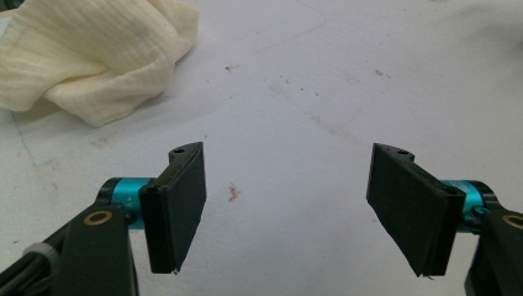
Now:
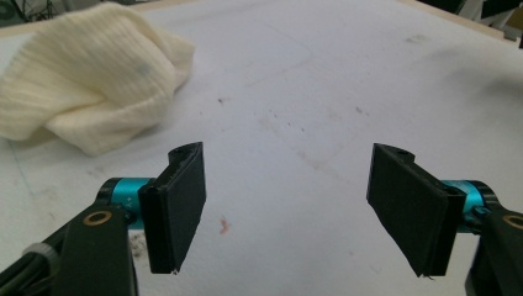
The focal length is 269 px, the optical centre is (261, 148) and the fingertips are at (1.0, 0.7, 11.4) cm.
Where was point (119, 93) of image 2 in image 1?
[119, 59]
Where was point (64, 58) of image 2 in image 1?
[60, 24]
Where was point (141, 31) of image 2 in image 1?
out of view
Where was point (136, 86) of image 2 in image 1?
[136, 51]
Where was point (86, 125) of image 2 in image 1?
[87, 93]
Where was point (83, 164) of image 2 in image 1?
[86, 135]
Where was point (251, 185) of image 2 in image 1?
[261, 152]
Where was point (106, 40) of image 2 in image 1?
[102, 1]
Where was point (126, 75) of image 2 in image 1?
[125, 40]
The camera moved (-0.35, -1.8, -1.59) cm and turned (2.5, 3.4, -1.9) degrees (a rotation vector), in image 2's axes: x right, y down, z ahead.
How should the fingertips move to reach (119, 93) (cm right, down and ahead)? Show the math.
In image 1: (119, 59)
Lens distortion: small
Corrected for the turn = (119, 59) rotated by (-2.5, -3.4, 1.9) degrees = (103, 64)
Disparity in y = 64 - 93 = -29 px
Pixels from centre = 64 - 148 = -84 px
Depth = (focal length · move down - pixels from centre · move ahead) / disparity = (269 · (-1.8) - (-84) · (-1.59)) / (-29) = (-484.2 - 133.56) / (-29) = -617.76 / (-29) = 21.3 cm
Right of the camera ≈ -11.4 cm
Down from the camera ≈ -4.4 cm
Offset = (right, down, depth) - fingertips = (-11.4, -4.4, 21.3) - (1.0, 0.7, 11.4) = (-12.4, -5.1, 9.9) cm
Would the fingertips close on that exact spot? no
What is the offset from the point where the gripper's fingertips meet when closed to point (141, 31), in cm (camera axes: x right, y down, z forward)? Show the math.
In image 1: out of view, so can't triangulate
Depth ≈ 22.5 cm
Right of the camera ≈ -10.2 cm
Down from the camera ≈ -9.9 cm
Offset = (right, down, depth) - fingertips = (-10.2, -9.9, 22.5) - (1.0, 0.7, 11.4) = (-11.2, -10.6, 11.1) cm
Would the fingertips close on that exact spot? no
